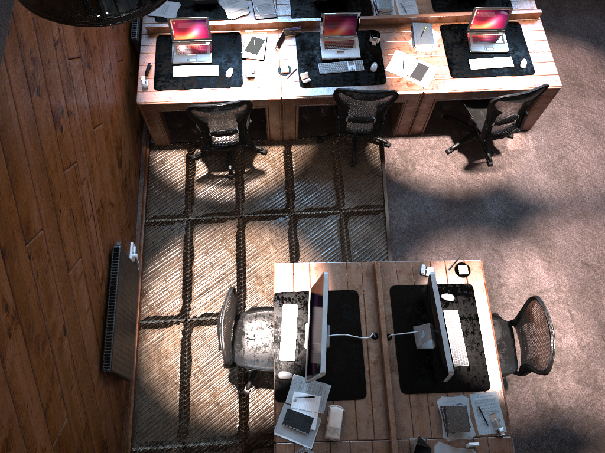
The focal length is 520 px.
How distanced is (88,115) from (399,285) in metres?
2.75

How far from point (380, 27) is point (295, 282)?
113 inches

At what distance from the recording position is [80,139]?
375 centimetres

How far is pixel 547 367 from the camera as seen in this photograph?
375 centimetres

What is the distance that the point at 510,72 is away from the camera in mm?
5166

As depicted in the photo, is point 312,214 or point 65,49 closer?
point 65,49

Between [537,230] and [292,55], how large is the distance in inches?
119

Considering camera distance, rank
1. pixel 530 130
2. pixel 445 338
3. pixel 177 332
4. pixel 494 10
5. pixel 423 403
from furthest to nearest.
pixel 530 130, pixel 494 10, pixel 177 332, pixel 423 403, pixel 445 338

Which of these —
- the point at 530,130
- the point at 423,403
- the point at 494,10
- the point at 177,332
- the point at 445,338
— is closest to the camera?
the point at 445,338

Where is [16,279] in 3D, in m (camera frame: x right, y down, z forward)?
(-1.50, 0.28, 2.75)

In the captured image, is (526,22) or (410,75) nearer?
(410,75)

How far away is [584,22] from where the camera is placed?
644cm

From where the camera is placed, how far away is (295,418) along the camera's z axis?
3.82 metres

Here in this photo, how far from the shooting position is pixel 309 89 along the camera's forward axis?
5.04 meters

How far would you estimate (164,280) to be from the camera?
5007 millimetres

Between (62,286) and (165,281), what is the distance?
1.70 meters

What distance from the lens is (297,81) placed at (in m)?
5.07

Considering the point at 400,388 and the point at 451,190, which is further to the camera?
the point at 451,190

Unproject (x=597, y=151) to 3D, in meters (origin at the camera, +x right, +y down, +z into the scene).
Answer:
(3.20, -0.81, 5.69)

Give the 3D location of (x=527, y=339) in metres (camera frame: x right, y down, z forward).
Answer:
(1.78, 0.89, 4.14)

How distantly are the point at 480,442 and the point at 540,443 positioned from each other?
1.06 m

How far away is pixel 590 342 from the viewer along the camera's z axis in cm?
485

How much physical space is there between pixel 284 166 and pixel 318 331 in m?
2.37
